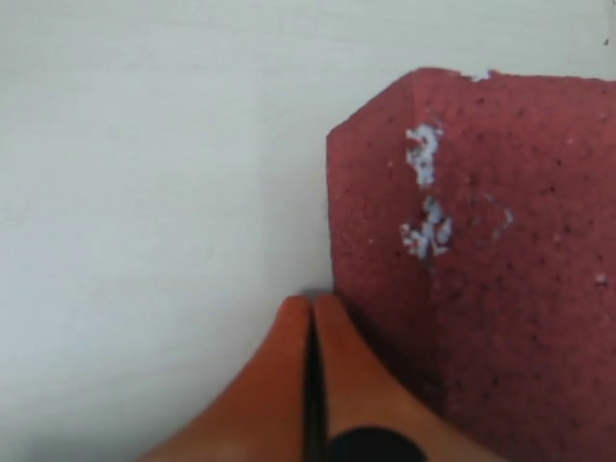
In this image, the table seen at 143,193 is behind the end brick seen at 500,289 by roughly 2.7 cm.
